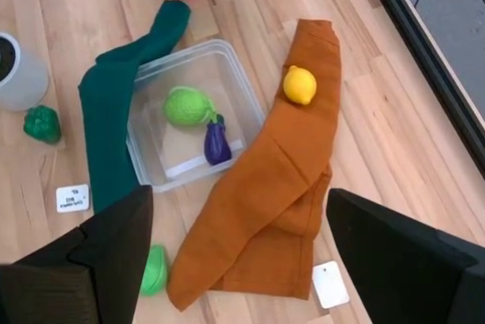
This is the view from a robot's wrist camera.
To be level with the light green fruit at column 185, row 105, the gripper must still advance 13.0 in.
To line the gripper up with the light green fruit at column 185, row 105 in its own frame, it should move 1.5 in to the left and 1.8 in down.
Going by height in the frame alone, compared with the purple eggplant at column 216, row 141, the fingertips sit lower.
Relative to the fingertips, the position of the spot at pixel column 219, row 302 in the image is lower.
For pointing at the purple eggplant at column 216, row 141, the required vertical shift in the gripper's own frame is down.
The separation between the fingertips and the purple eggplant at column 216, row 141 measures 12.7 in.
